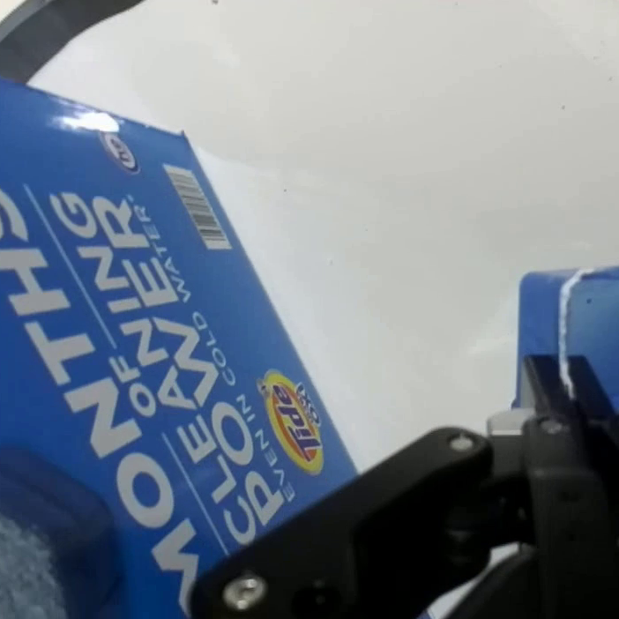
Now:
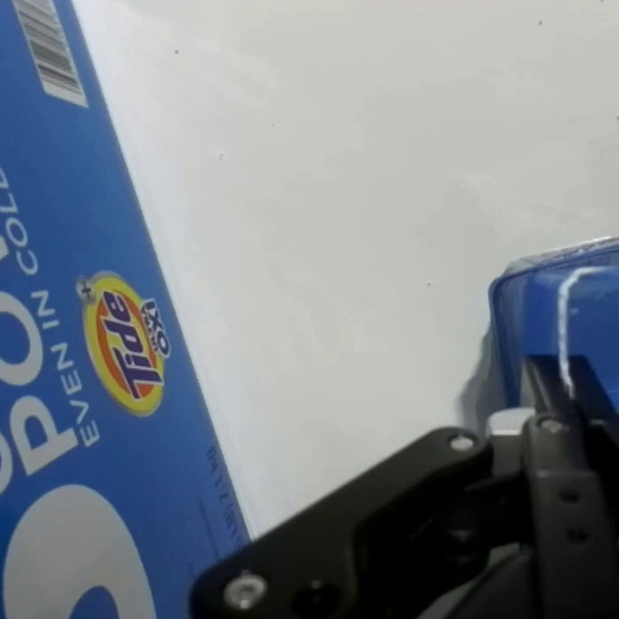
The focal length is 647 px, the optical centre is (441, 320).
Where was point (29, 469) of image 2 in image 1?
[263, 522]
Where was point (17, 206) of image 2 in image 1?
[214, 339]
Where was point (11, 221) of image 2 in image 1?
[214, 350]
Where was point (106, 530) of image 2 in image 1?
hidden
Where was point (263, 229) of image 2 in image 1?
[373, 312]
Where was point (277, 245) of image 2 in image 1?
[386, 322]
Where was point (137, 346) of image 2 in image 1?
[300, 421]
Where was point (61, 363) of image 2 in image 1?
[262, 444]
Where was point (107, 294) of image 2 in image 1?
[275, 387]
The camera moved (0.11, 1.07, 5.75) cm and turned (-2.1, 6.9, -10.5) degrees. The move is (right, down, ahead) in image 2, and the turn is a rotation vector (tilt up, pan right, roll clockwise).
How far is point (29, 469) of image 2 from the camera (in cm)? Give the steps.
Same point in image 1: (263, 522)
Lens distortion: small
With the camera's turn undone = (263, 522) rotated by (2.1, -6.9, 10.5) degrees = (145, 461)
Shift in x = 145 - 29 = 116 px
Pixels from centre = 145 - 441 = -296 px
Depth = (focal length * move right - pixels from centre * move ahead) / shift = (647 * 0.11 - (-296) * 5.75) / 116 = (71.17 - (-1702)) / 116 = 1773.17 / 116 = 15.3 cm
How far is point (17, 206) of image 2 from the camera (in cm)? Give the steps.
Same point in image 1: (214, 339)
Lens distortion: small
With the camera's turn undone = (214, 339) rotated by (2.1, -6.9, 10.5) degrees = (125, 264)
Shift in x = 125 - 17 = 108 px
Pixels from centre = 125 - 441 = -316 px
Depth = (focal length * move right - pixels from centre * move ahead) / shift = (647 * 0.11 - (-316) * 5.75) / 108 = (71.17 - (-1817)) / 108 = 1888.17 / 108 = 17.5 cm
